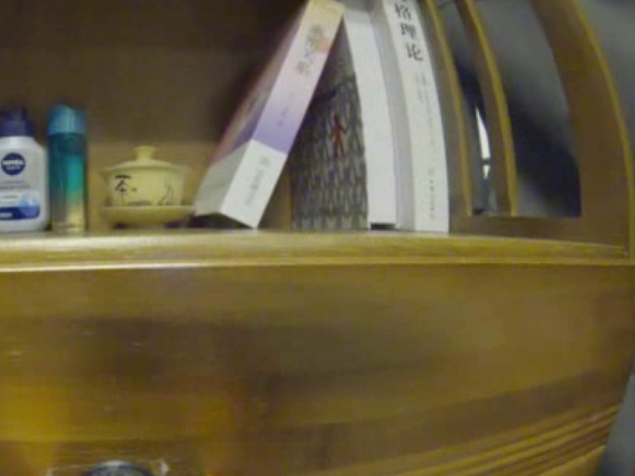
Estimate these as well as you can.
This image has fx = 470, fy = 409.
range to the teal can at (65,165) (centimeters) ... 40.0
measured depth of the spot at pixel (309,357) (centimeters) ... 14.0
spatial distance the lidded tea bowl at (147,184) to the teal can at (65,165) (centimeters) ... 10.0
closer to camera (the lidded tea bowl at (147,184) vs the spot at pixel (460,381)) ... spot at pixel (460,381)
